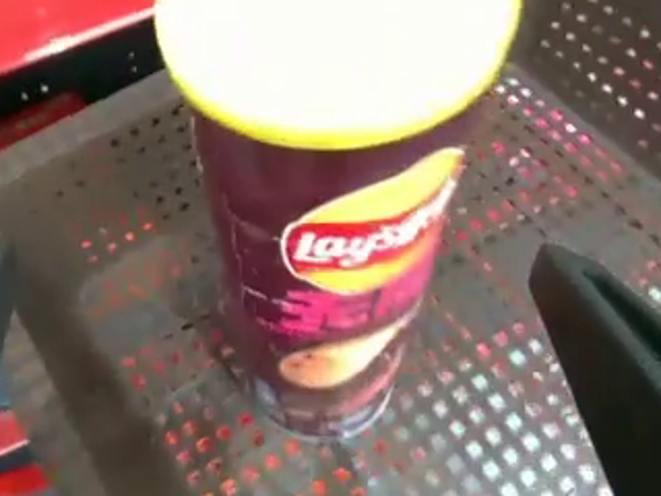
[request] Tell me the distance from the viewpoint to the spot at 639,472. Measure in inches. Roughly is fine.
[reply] Somewhere near 4 in.
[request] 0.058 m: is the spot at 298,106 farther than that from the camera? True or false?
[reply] true
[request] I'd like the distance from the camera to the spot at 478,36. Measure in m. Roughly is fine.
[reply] Its depth is about 0.12 m.
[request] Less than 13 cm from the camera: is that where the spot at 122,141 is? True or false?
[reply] false
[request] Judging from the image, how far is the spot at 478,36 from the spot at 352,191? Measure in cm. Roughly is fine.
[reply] About 3 cm apart.
